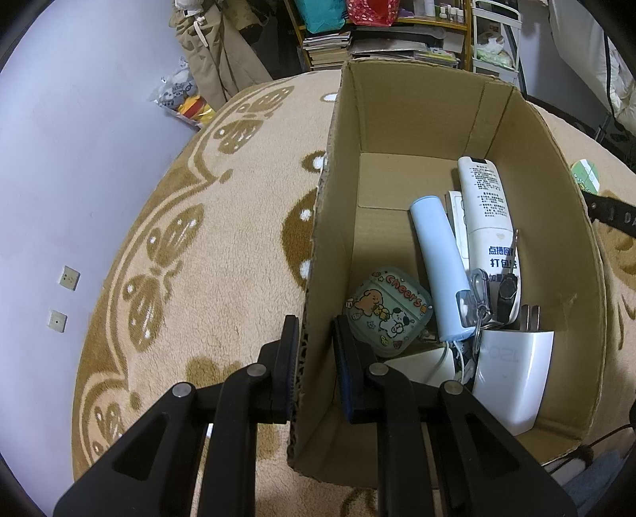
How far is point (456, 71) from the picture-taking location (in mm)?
119

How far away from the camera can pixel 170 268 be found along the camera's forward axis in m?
0.248

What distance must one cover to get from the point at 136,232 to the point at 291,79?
400mm

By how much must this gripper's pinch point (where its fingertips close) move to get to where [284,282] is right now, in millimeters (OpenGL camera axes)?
(-24, 16, -70)

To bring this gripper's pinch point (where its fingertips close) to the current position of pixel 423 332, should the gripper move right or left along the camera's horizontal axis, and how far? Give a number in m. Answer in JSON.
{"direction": "right", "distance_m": 0.073}

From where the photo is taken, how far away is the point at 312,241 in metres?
0.089

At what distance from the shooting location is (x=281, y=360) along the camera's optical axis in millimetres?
82

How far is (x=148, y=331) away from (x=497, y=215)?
13.90 inches

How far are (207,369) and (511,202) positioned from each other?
293mm

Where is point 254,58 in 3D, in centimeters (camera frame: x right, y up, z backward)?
(-23.8, 80.7, -71.5)

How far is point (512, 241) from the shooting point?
0.442 feet

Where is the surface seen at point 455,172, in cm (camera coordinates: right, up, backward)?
(13.9, 8.6, -20.1)

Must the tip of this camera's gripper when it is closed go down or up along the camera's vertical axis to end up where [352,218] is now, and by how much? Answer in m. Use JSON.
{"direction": "up", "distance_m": 0.067}

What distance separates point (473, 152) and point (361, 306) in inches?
7.52

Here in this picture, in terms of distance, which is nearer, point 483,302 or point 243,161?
point 483,302

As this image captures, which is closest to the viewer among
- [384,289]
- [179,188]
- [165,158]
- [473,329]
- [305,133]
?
[473,329]

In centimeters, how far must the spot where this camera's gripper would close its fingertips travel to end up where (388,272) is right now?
6.4

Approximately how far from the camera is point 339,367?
85mm

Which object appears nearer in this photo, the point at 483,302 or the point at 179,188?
the point at 483,302

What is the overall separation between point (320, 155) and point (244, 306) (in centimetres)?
17.4

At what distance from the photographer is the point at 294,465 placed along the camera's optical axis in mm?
64

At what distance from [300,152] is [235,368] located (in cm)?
23.4

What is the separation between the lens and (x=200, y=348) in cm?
19.7

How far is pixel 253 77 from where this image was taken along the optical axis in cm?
79.3

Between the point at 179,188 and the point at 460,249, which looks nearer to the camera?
the point at 460,249

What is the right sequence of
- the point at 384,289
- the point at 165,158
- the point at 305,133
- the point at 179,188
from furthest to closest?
1. the point at 165,158
2. the point at 179,188
3. the point at 305,133
4. the point at 384,289

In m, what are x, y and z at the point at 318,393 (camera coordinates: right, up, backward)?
(0.002, -0.061, -0.101)
